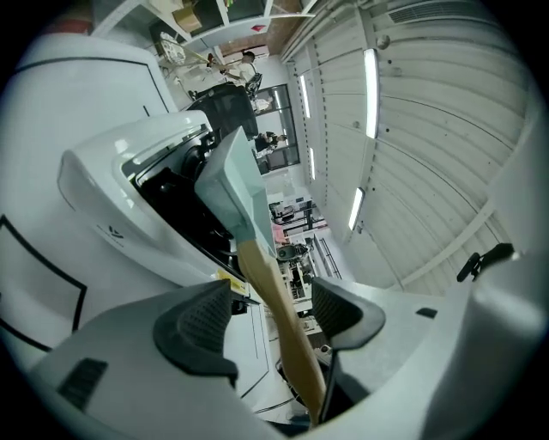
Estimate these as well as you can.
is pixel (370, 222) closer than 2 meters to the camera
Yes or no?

no

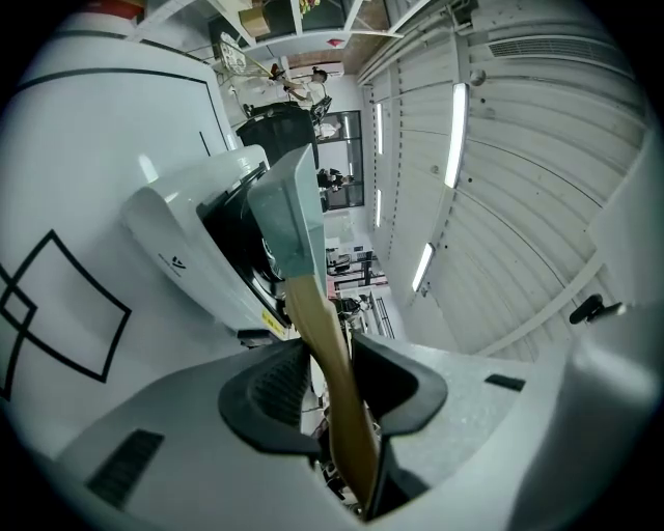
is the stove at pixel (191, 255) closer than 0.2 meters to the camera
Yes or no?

yes

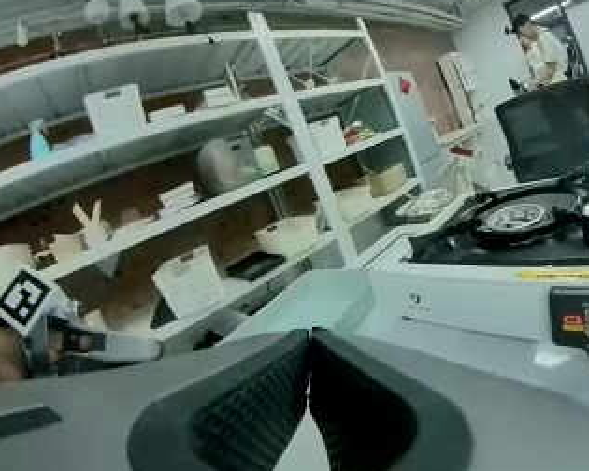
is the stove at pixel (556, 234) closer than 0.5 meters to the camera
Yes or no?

yes

